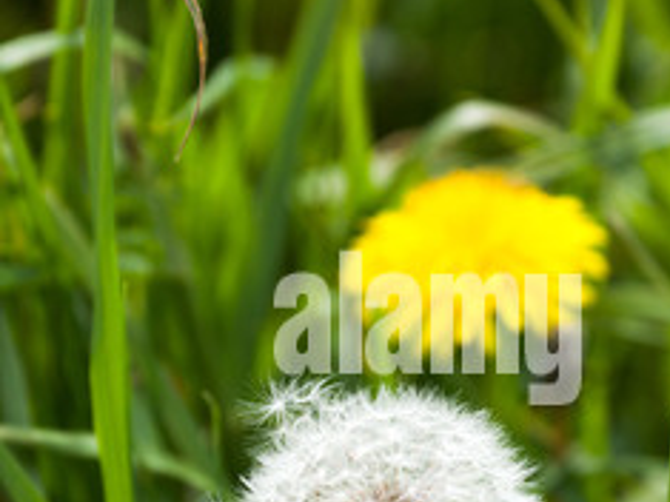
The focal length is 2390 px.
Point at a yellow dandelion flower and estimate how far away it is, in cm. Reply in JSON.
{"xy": [480, 258], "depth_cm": 41.5}
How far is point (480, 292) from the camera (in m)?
0.41
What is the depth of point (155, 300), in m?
0.42
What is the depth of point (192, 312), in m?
0.41
